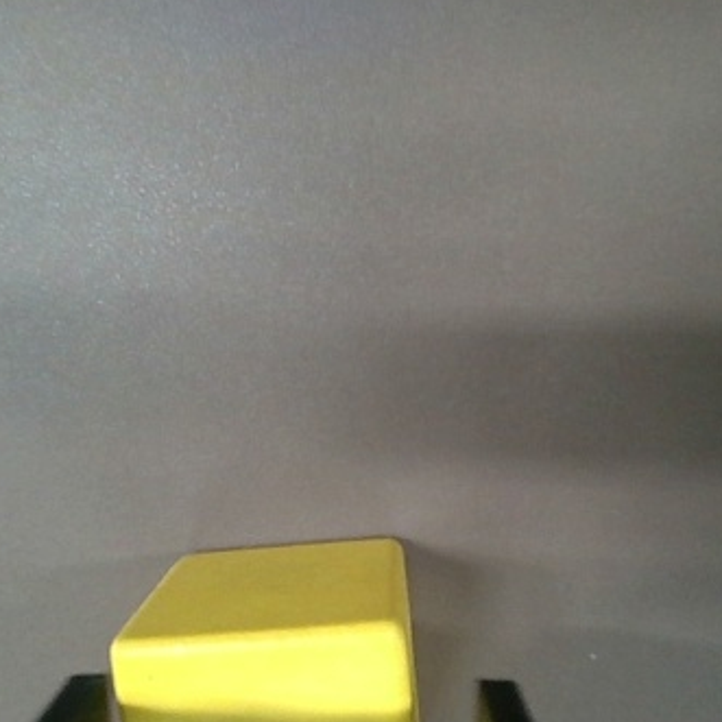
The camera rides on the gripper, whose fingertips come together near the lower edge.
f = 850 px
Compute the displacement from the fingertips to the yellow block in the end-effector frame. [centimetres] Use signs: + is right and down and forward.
(-0.4, -2.2, -2.5)
